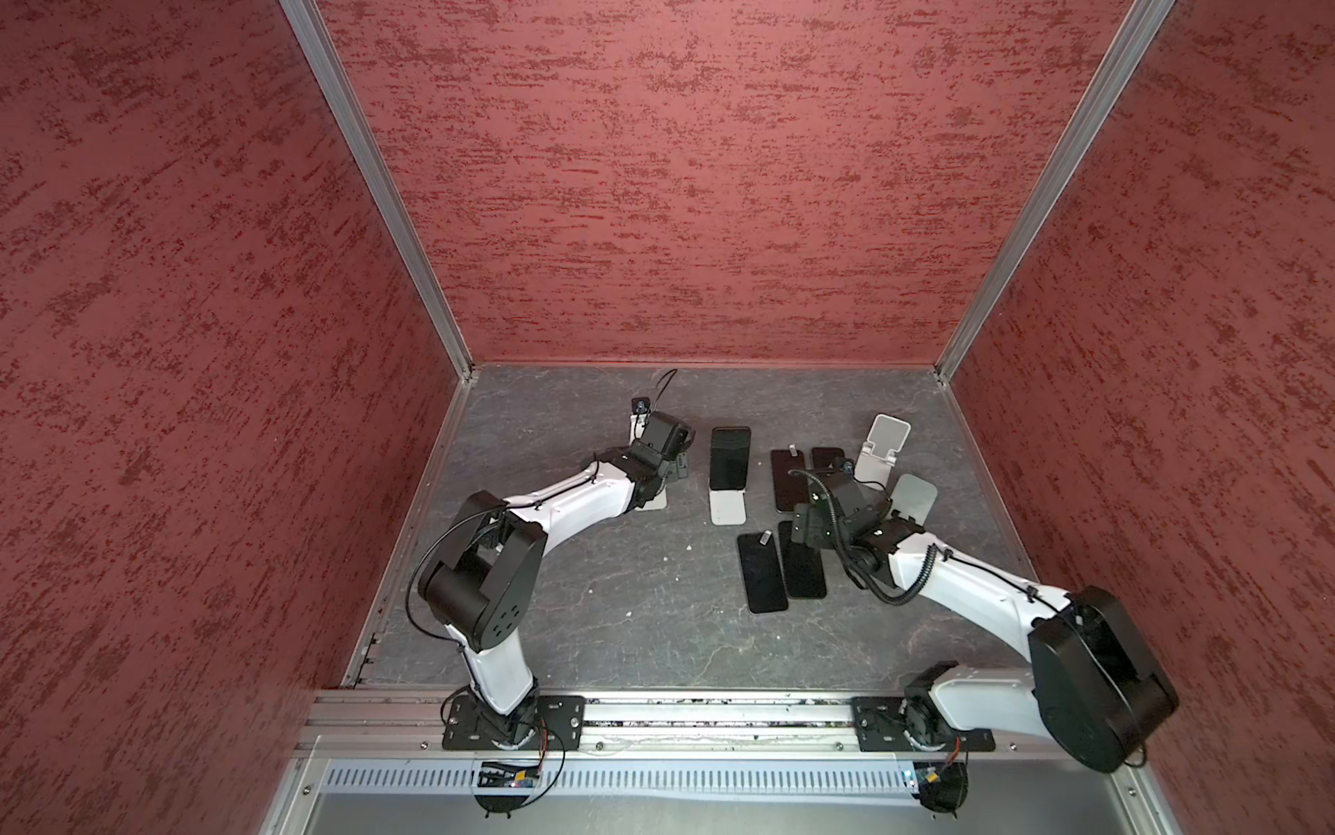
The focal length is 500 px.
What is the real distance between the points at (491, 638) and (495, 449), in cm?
65.3
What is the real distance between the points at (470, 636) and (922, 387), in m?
1.101
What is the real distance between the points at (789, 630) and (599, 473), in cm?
46.0
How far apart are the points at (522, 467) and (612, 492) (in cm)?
50.6
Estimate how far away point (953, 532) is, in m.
0.959
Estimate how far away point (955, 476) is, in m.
1.047
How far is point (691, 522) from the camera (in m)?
0.979
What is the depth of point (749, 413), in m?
1.143
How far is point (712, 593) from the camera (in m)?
0.886
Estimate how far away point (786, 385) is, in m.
1.203
